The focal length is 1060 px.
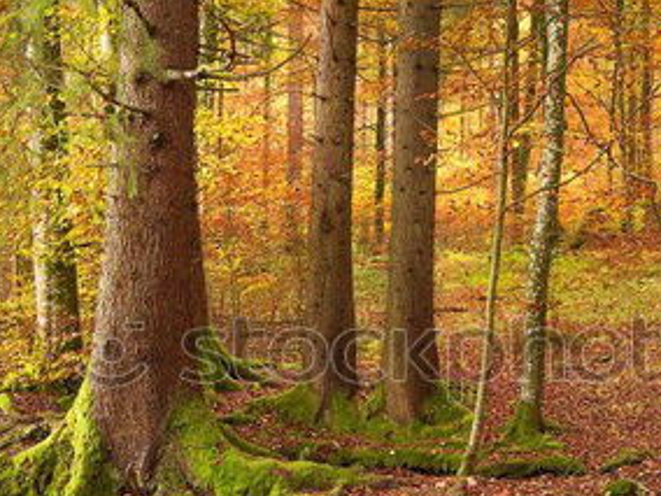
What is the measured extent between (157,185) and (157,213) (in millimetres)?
239

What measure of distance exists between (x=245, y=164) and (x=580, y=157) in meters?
12.0

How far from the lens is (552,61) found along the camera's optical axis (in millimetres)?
10972

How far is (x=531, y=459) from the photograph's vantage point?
1126cm

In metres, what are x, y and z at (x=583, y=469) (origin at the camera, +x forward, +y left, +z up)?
(11.43, -2.82, -2.47)

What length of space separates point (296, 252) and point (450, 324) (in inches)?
150

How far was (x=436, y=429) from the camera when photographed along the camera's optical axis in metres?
12.0

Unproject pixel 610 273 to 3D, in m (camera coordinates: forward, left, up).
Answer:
(25.77, -6.96, -0.63)

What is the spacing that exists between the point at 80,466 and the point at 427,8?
625 cm

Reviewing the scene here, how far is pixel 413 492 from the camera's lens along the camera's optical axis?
9392 mm

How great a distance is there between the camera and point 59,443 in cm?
977

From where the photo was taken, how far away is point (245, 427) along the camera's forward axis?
11.8m

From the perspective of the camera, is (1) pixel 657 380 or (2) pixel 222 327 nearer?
(1) pixel 657 380

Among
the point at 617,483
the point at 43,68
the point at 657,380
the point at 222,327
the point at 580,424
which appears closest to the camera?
the point at 43,68

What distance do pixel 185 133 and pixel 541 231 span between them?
13.5ft

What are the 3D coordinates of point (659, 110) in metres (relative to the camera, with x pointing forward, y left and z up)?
(32.46, -10.20, 4.23)

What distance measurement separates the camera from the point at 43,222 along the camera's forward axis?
13.7m

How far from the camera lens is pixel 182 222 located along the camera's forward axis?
31.3 ft

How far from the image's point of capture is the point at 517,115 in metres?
11.4

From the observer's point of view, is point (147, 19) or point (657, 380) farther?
point (657, 380)

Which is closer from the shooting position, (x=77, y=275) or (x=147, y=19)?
(x=147, y=19)

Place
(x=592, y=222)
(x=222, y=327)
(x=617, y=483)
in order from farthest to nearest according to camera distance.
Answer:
(x=592, y=222) → (x=222, y=327) → (x=617, y=483)

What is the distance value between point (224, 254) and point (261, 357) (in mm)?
2585
